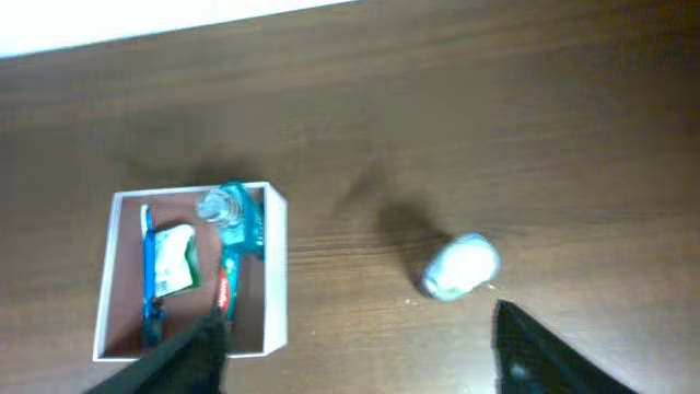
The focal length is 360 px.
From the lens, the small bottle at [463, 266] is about 30.6 centimetres away.
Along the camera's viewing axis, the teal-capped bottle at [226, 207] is 32.3 centimetres out.
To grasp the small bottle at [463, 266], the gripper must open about 4.8 centimetres.
